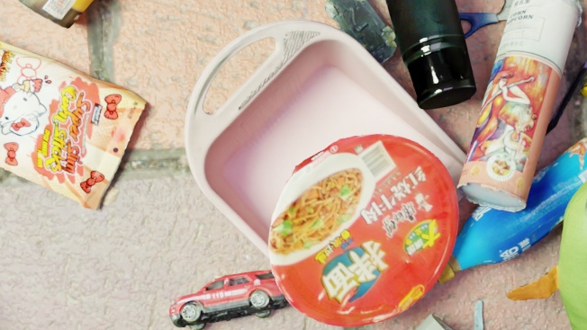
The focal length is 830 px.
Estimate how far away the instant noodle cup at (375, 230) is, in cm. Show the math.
Edge pixels: (364, 135), (363, 326)
Physical size ≈ 18.3 cm
Size in pixels = sqrt((364 - 363)^2 + (326 - 135)^2) = 191 px
Distance = focal length * physical size / size in pixels = 830 * 18.3 / 191 = 79.5 cm
